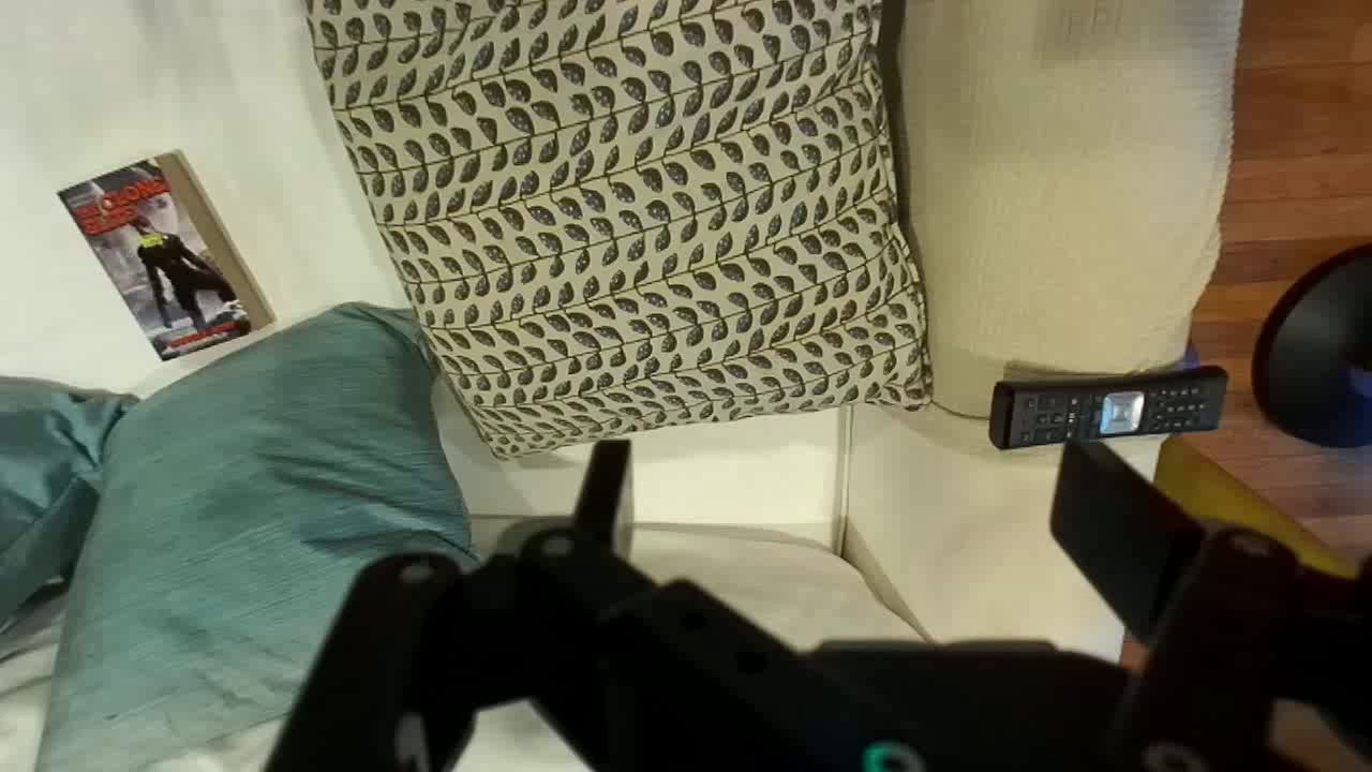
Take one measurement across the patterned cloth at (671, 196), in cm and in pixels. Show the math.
True size ≈ 40.1 cm
Edges: (382, 231), (892, 171)
Apparent size = √((892 - 382)² + (231 - 171)²) = 514 px
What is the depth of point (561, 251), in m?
0.586
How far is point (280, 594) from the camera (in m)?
0.637
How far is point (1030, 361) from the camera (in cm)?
62.0
